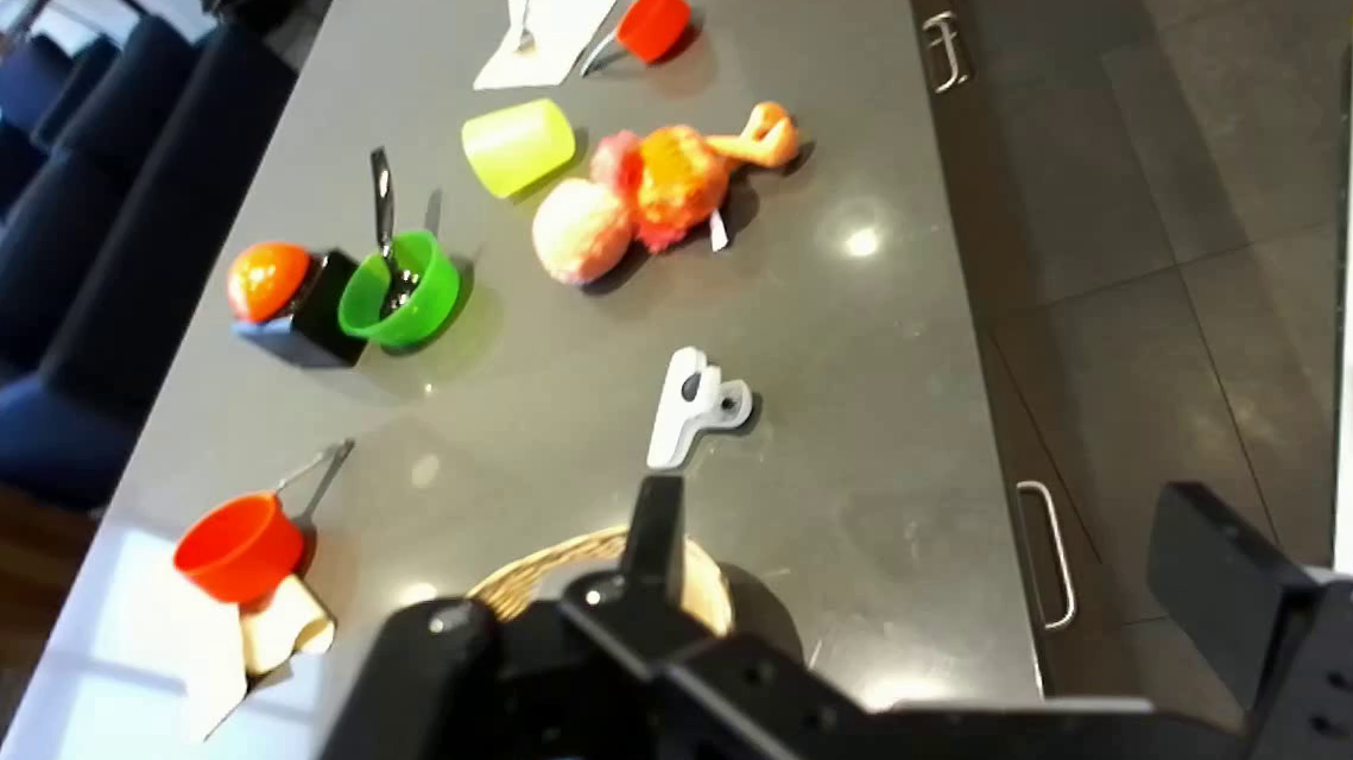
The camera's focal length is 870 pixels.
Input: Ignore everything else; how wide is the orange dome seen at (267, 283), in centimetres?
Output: A gripper closing on the orange dome seen at (267, 283) needs an opening of about 8.4 cm.
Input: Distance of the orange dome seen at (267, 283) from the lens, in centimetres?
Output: The distance between the lens and the orange dome seen at (267, 283) is 77.9 cm.
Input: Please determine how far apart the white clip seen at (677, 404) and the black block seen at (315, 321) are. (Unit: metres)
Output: Taking depth into account, the white clip seen at (677, 404) and the black block seen at (315, 321) are 0.414 m apart.
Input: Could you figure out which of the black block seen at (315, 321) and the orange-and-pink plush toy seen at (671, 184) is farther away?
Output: From the camera's viewpoint, the farther of the black block seen at (315, 321) and the orange-and-pink plush toy seen at (671, 184) is the black block.
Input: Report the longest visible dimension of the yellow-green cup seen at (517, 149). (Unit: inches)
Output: Measured along its longest side, the yellow-green cup seen at (517, 149) is about 3.9 in.
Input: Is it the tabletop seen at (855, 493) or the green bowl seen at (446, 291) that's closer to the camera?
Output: Of the tabletop seen at (855, 493) and the green bowl seen at (446, 291), the shallower in depth is the tabletop.
